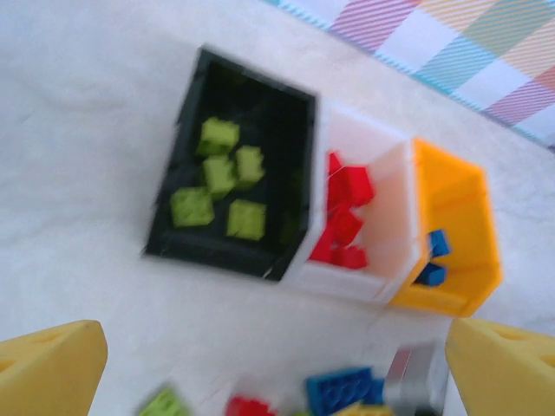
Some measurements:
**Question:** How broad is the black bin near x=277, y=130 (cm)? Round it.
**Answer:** 12 cm.

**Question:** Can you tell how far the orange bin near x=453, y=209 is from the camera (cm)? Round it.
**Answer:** 44 cm.

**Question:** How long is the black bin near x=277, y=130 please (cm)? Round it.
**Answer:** 18 cm.

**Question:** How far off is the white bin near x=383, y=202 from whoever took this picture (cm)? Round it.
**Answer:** 38 cm.

